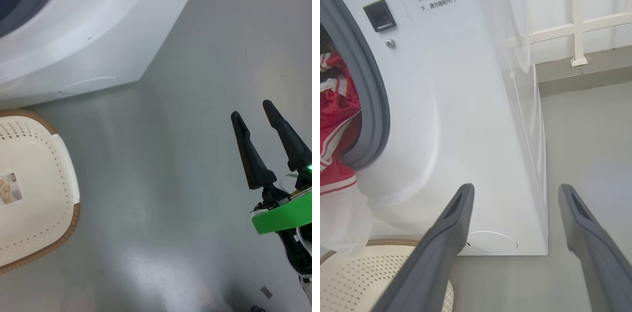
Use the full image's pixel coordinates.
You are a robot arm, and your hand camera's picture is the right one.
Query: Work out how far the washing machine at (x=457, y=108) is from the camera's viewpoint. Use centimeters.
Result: Around 20.9 cm.
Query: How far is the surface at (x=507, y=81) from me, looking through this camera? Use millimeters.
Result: Around 191 mm.
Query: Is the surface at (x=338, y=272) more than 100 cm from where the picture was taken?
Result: No.
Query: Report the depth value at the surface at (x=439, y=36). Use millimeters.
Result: Around 168 mm.
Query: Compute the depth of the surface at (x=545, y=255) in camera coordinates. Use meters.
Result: Around 0.397 m.
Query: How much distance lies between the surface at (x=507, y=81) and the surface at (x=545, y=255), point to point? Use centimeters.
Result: Around 35.1 cm.
